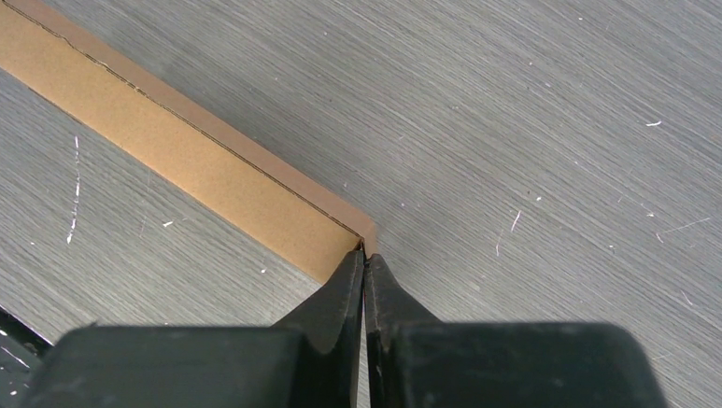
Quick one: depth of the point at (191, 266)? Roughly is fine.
29 centimeters.
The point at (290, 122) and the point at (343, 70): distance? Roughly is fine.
6 centimeters.
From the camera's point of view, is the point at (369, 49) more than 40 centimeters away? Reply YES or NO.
NO.
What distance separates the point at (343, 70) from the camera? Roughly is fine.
32 centimeters.
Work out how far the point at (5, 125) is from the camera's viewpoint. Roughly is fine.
31 centimeters.
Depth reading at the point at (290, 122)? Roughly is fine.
31 centimeters.
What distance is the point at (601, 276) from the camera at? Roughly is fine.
29 centimeters.
